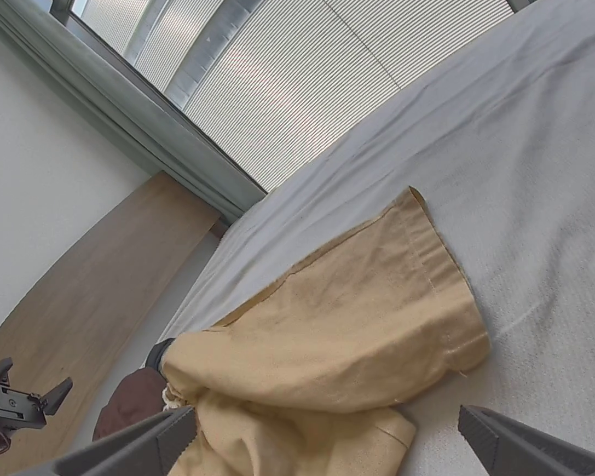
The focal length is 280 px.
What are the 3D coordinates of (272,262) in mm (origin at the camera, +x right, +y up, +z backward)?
(-48, -46, -535)

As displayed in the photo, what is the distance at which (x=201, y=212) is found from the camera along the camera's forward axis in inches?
55.72

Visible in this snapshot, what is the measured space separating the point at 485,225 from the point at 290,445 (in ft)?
0.720

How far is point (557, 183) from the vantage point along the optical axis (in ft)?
0.517

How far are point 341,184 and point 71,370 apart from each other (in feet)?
3.251

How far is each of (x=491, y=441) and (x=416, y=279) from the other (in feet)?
0.474

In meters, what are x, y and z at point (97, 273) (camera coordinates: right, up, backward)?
(-0.761, -0.118, -0.952)

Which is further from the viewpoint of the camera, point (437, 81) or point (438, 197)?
point (437, 81)

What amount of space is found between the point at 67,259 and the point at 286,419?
1.115m

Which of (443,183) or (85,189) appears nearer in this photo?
(443,183)

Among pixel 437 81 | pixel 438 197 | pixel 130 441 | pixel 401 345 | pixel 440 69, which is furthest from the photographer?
pixel 440 69

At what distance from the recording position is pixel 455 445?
0.106 m

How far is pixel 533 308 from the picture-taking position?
4.74 inches

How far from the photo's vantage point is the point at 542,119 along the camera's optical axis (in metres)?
0.216

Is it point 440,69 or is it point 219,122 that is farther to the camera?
point 219,122

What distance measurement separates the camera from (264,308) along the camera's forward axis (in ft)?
1.260

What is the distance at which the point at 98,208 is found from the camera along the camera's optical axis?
45.64 inches

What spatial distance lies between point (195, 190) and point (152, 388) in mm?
1092

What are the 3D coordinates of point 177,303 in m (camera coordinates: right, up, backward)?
(-0.503, -0.262, -1.122)

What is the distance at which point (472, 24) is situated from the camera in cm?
80.6

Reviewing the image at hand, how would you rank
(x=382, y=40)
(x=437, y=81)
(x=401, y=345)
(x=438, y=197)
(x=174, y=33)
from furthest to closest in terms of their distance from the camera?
1. (x=174, y=33)
2. (x=382, y=40)
3. (x=437, y=81)
4. (x=438, y=197)
5. (x=401, y=345)

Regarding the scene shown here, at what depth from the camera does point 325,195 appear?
0.574 m

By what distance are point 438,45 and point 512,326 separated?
3.844ft
